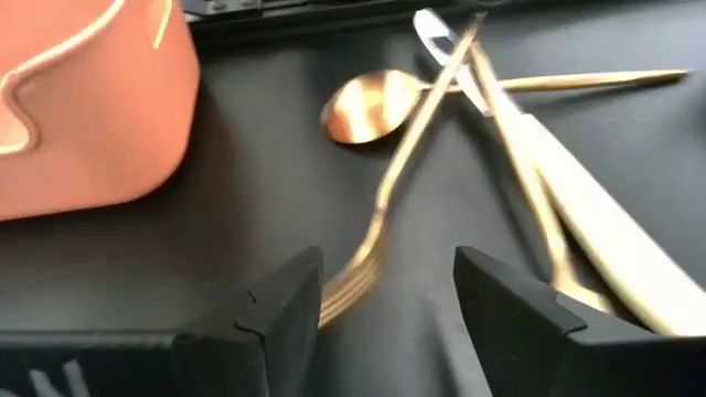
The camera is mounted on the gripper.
**Depth of the spot at column 613, row 199 from the viewer? (Unit: inches) A rough figure will do.**
Approx. 6in

**Depth of the spot at column 402, row 142 from the viewer? (Unit: inches) A rough figure will do.**
Approx. 7in

**Depth of the spot at column 288, row 255 from the viewer? (Unit: inches) A rough figure will do.**
Approx. 6in

**Depth of the spot at column 152, row 29 from the viewer? (Unit: inches) A rough figure will do.**
Approx. 6in

**Depth of the spot at column 500, row 76 from the viewer? (Unit: inches) A rough figure will do.**
Approx. 8in

